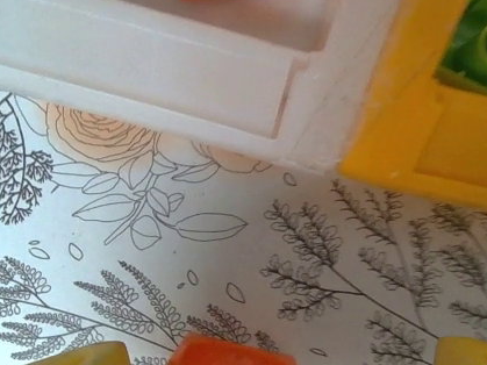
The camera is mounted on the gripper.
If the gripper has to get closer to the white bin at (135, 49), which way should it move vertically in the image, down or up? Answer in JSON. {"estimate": "up"}
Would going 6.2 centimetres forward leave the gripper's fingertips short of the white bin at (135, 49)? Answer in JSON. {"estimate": false}
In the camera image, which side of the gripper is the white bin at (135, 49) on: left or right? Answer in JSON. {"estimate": "left"}
